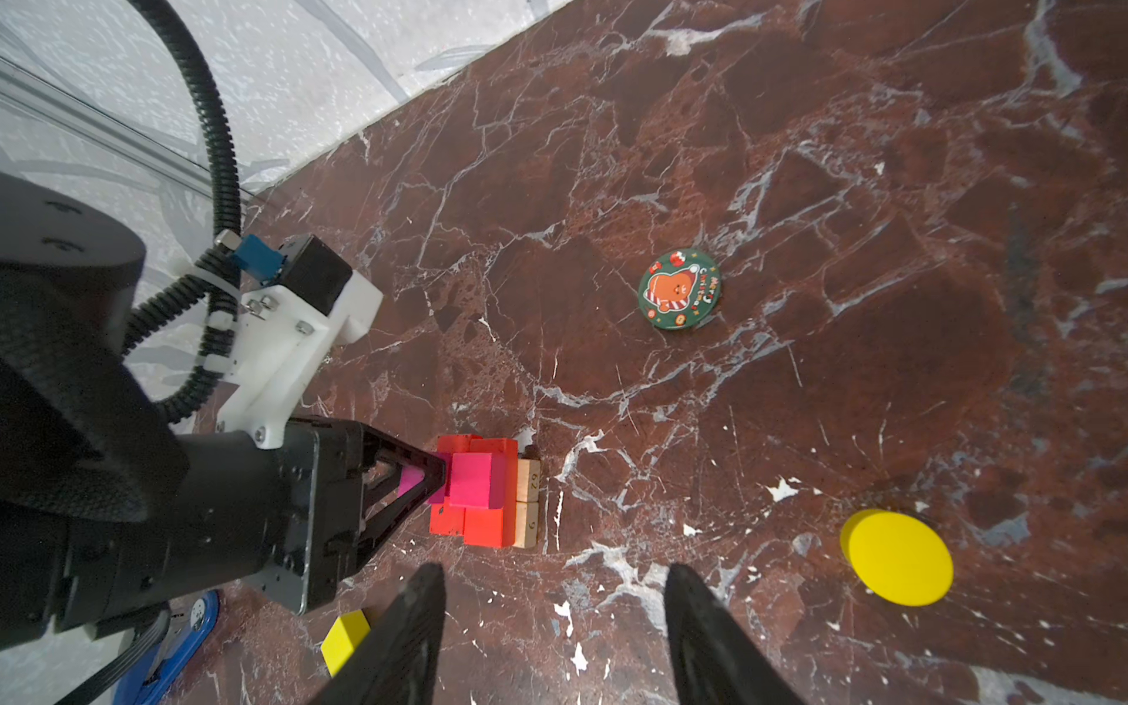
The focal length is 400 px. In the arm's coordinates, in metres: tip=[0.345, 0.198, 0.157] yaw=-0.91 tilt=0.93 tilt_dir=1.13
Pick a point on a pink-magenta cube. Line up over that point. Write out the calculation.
Pink-magenta cube: pixel (476, 468)
Where the gripper would land: (686, 536)
Gap right in the image ≈ -0.107 m
Gap up in the image ≈ 0.035 m
Image right, in the arm's axes = (cos(yaw), sin(yaw)) = (cos(-0.91), sin(-0.91)) = (0.614, -0.790)
Image up, in the arm's axes = (-sin(yaw), cos(yaw)) = (0.790, 0.614)
Move = gap right · image right + gap up · image up = -0.107 · (0.614, -0.790) + 0.035 · (0.790, 0.614) = (-0.038, 0.106) m
Target = tip + move = (0.345, 0.198) + (-0.038, 0.106) = (0.307, 0.304) m
Distance to move = √((-0.038)² + 0.106²) = 0.113 m
Lined up to begin with (within 0.02 m)? 0.113 ≥ 0.02, so no
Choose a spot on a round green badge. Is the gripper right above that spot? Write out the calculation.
Round green badge: pixel (679, 287)
Where the gripper would land: (686, 536)
Gap right in the image ≈ 0.014 m
Gap up in the image ≈ 0.131 m
Image right, in the arm's axes = (cos(yaw), sin(yaw)) = (cos(-0.91), sin(-0.91)) = (0.614, -0.790)
Image up, in the arm's axes = (-sin(yaw), cos(yaw)) = (0.790, 0.614)
Move = gap right · image right + gap up · image up = 0.014 · (0.614, -0.790) + 0.131 · (0.790, 0.614) = (0.112, 0.069) m
Target = tip + move = (0.345, 0.198) + (0.112, 0.069) = (0.457, 0.267) m
Distance to move = √(0.112² + 0.069²) = 0.132 m
Lined up (within 0.02 m)? 0.132 ≥ 0.02, so no
